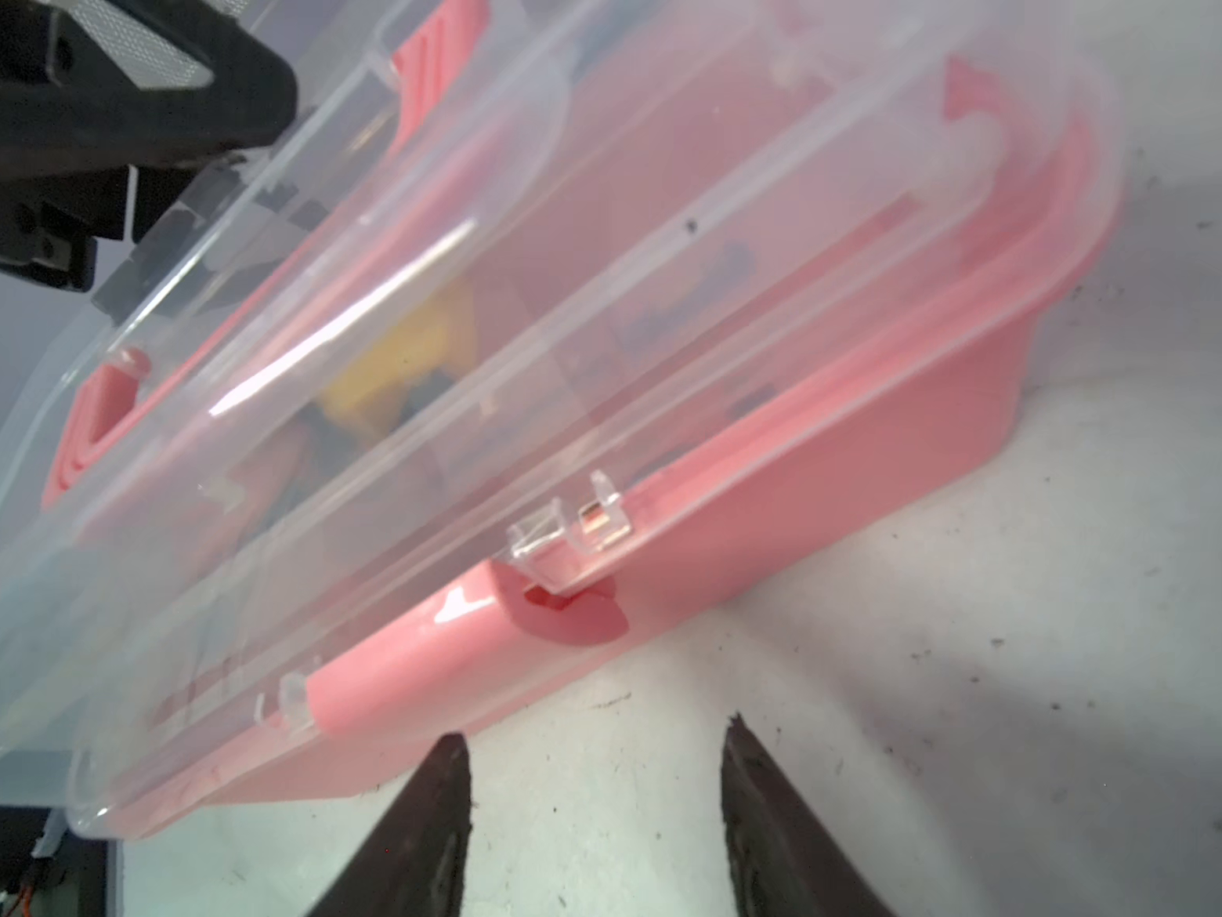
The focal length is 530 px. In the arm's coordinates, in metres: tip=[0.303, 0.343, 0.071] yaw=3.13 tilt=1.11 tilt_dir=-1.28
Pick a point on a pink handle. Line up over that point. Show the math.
Pink handle: pixel (486, 638)
Going straight down, the gripper lands at: (705, 781)
Gap right in the image ≈ -0.005 m
Gap up in the image ≈ 0.015 m
Image right, in the arm's axes = (cos(yaw), sin(yaw)) = (cos(3.13), sin(3.13)) = (-1.000, 0.012)
Image up, in the arm's axes = (-sin(yaw), cos(yaw)) = (-0.012, -1.000)
Move = gap right × image right + gap up × image up = -0.005 × (-1.000, 0.012) + 0.015 × (-0.012, -1.000) = (0.005, -0.015) m
Goal = tip + move = (0.303, 0.343) + (0.005, -0.015) = (0.308, 0.328) m
Length of the move = √(0.005² + (-0.015)²) = 0.016 m
Lined up before the move (within 0.02 m)? 0.016 < 0.02, so yes
